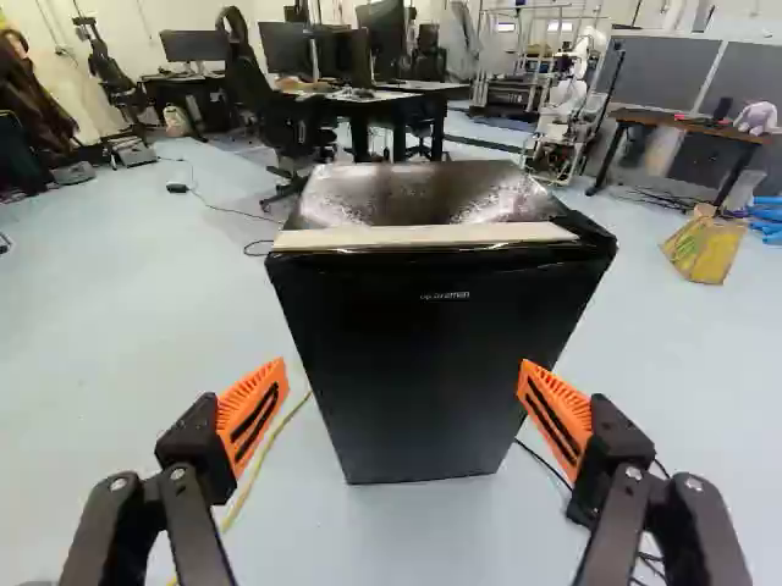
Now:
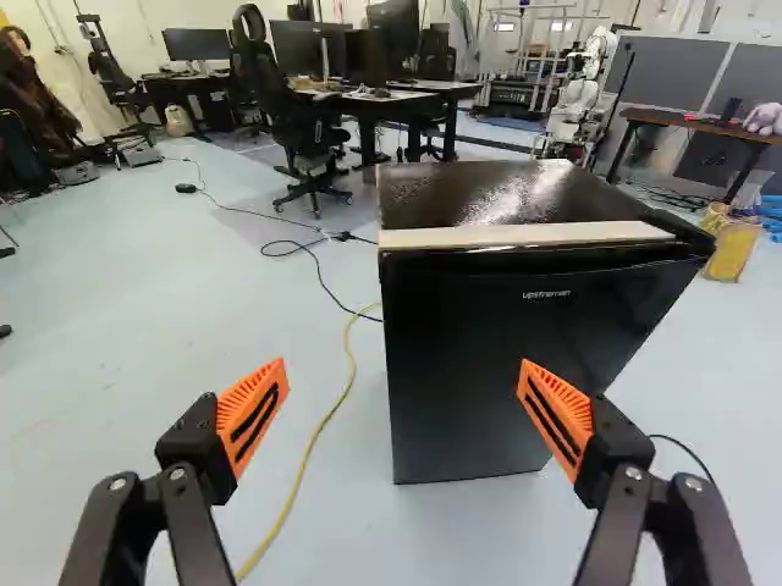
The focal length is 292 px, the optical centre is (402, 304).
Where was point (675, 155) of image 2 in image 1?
[667, 156]
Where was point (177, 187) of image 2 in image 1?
[169, 187]
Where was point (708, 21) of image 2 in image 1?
[702, 20]
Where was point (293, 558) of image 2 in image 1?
[240, 554]
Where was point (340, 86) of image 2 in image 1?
[329, 86]
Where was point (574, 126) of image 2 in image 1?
[564, 127]
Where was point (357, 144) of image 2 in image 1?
[348, 144]
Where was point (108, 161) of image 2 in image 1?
[104, 161]
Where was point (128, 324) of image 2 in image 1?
[107, 321]
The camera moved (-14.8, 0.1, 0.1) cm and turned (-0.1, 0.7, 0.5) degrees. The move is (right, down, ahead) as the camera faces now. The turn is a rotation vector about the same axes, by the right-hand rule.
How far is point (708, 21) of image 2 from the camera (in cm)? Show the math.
In image 1: (702, 20)
Lens distortion: too large to triangulate
Depth by eye ≈ 231.0 cm
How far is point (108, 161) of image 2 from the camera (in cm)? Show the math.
In image 1: (104, 161)
Lens distortion: too large to triangulate
Depth by eye ≈ 348.9 cm
